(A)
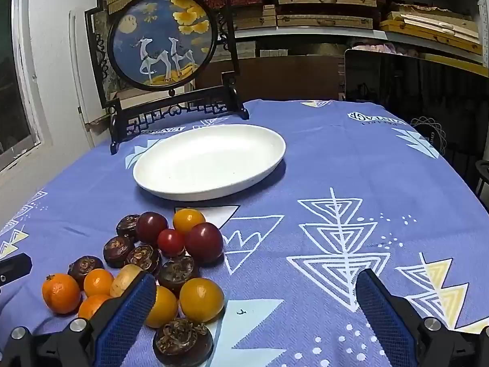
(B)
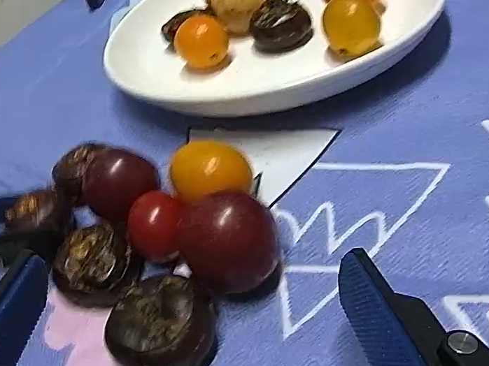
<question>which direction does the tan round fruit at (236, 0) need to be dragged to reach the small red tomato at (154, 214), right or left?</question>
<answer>Left</answer>
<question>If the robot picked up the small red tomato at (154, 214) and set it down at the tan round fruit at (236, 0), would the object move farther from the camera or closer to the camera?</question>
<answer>Farther</answer>
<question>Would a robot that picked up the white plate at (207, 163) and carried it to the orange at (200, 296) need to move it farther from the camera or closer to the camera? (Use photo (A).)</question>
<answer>Closer</answer>
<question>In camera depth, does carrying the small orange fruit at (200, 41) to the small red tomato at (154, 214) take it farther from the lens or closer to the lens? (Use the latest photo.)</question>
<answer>Closer</answer>
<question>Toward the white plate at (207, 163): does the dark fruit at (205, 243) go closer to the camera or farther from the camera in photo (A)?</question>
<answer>Farther</answer>
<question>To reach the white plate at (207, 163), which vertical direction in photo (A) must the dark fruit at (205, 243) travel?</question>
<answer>Up</answer>
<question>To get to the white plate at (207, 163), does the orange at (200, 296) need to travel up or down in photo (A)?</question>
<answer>Up</answer>
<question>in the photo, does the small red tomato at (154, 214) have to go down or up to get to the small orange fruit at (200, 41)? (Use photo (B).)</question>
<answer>Up</answer>
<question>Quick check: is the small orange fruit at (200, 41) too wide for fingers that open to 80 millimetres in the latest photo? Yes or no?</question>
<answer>No</answer>
